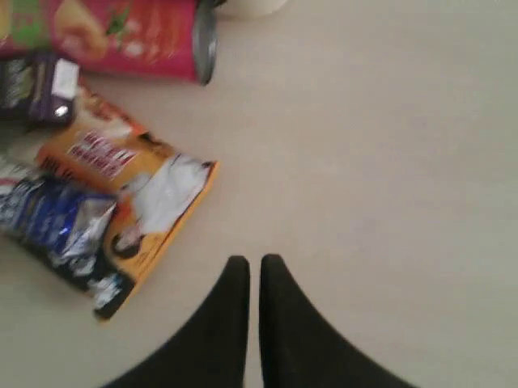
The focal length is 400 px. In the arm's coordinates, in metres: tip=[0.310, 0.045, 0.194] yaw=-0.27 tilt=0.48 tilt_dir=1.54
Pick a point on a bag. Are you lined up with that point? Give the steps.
Bag: at (138, 201)
Where the gripper would land: (282, 245)
Gap right in the picture ≈ -0.103 m
Gap up in the picture ≈ 0.032 m
Picture right, in the arm's axes = (cos(yaw), sin(yaw)) = (cos(-0.27), sin(-0.27)) = (0.964, -0.267)
Picture up, in the arm's axes = (-sin(yaw), cos(yaw)) = (0.267, 0.964)
Move = gap right × picture right + gap up × picture up = -0.103 × (0.964, -0.267) + 0.032 × (0.267, 0.964) = (-0.091, 0.058) m
Goal = tip + move = (0.310, 0.045) + (-0.091, 0.058) = (0.219, 0.103) m
Length of the move = √((-0.091)² + 0.058²) = 0.108 m
Lined up (within 0.02 m)? 0.108 ≥ 0.02, so no
